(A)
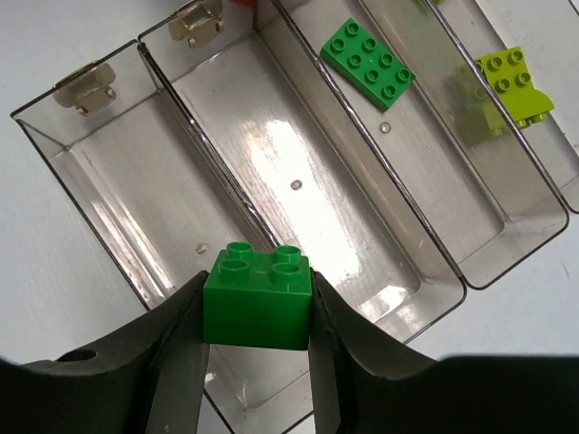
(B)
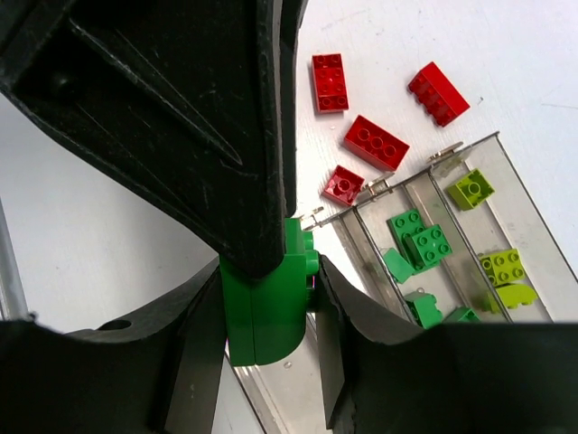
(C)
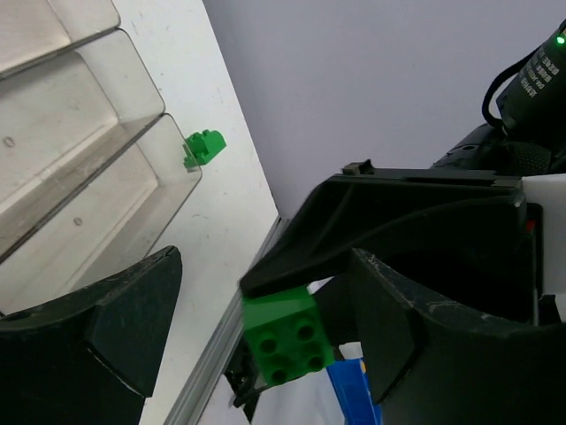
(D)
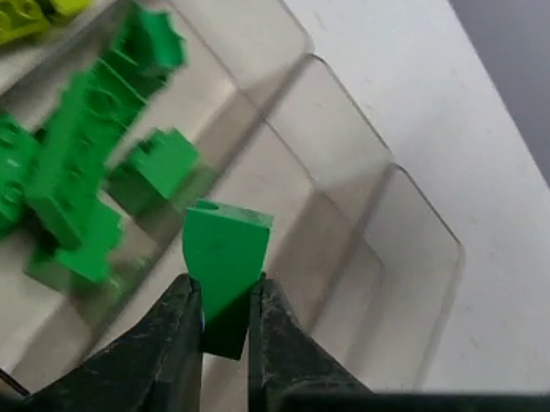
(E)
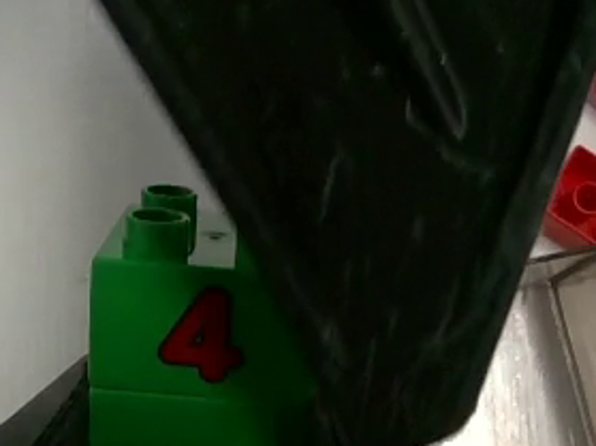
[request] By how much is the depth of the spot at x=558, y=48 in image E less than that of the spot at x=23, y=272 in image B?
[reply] 27.0 cm.
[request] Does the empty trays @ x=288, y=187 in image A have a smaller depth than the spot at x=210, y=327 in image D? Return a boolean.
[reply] False
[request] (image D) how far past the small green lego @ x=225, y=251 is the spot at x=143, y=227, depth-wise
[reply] 16.2 cm.
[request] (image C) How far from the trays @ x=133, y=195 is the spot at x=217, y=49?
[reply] 31.9 cm.
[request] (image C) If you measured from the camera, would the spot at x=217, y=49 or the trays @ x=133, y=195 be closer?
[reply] The trays @ x=133, y=195.
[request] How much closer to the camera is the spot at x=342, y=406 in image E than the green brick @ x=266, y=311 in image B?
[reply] 3.3 cm.
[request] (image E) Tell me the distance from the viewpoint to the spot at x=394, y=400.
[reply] 8.9 cm.
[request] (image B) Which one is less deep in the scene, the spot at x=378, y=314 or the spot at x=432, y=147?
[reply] The spot at x=378, y=314.
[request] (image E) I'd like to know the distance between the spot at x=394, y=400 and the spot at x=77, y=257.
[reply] 27.8 cm.
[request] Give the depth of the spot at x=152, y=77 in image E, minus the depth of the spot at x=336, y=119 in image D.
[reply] -26.9 cm.
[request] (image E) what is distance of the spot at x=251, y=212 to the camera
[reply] 8.7 cm.
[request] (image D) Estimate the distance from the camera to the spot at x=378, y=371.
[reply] 36.0 cm.
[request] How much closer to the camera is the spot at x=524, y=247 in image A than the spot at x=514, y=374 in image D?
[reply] 25.3 cm.
